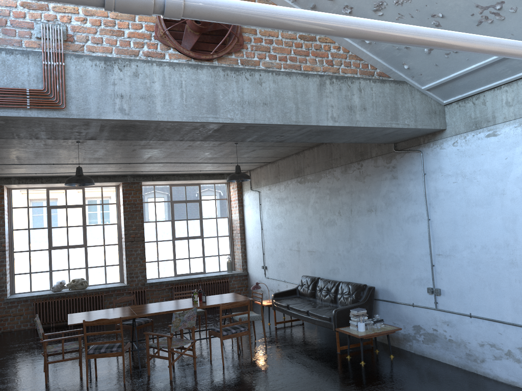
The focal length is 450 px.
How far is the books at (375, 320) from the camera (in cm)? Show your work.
Endpoints: (367, 319), (383, 321)
Physical span ≈ 26.7 cm
Apparent span = √((383 - 367)² + (321 - 319)²) = 16 px
Distance = focal length × physical span / apparent span = 450 × 26.7 / 16 = 750.9 cm
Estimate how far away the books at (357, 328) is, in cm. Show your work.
Endpoints: (349, 327), (365, 330)
Physical span ≈ 26.5 cm
Apparent span = √((365 - 349)² + (330 - 327)²) = 16 px
Distance = focal length × physical span / apparent span = 450 × 26.5 / 16 = 745.3 cm
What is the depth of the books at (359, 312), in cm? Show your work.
Endpoints: (350, 312), (366, 312)
Physical span ≈ 27.2 cm
Apparent span = 366 - 350 = 16 px
Distance = focal length × physical span / apparent span = 450 × 27.2 / 16 = 765.0 cm
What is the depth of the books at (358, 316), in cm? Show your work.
Endpoints: (349, 315), (368, 316)
Physical span ≈ 30.1 cm
Apparent span = √((368 - 349)² + (316 - 315)²) = 19 px
Distance = focal length × physical span / apparent span = 450 × 30.1 / 19 = 712.9 cm
